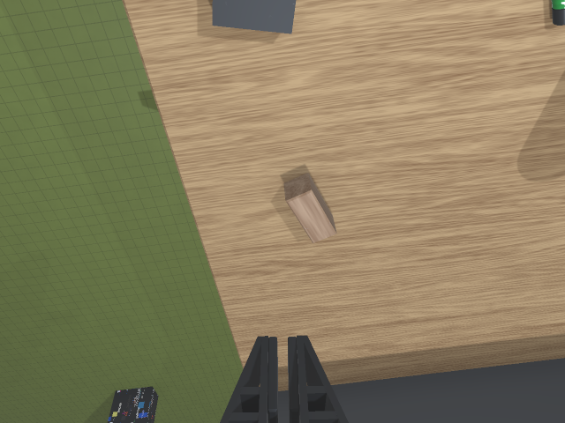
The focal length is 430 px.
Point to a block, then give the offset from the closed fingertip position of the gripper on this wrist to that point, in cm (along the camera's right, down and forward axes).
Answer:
(255, 14), offset (-1.8, -16.8, 15.4)

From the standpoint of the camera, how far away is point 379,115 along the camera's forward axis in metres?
0.36

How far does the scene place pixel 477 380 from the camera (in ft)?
2.03

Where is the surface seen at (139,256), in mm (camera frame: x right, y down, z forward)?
(-511, 163, 1535)

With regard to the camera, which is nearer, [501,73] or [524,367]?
[501,73]

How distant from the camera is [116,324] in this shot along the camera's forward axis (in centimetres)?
177.4

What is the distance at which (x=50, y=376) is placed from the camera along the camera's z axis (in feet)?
6.53

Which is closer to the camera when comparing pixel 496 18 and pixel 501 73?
pixel 496 18

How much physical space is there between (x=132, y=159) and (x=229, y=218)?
959mm

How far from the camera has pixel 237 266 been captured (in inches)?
18.24

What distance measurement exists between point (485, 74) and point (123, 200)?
4.045 feet

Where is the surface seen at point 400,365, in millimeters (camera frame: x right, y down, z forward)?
(169, 221, 613)

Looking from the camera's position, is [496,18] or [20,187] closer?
[496,18]

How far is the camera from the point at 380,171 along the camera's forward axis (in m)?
0.40

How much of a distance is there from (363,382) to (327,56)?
1.613 ft

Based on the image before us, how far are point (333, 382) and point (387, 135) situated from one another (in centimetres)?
41.2

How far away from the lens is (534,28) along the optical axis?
320 millimetres

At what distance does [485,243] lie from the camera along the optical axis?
1.523 ft
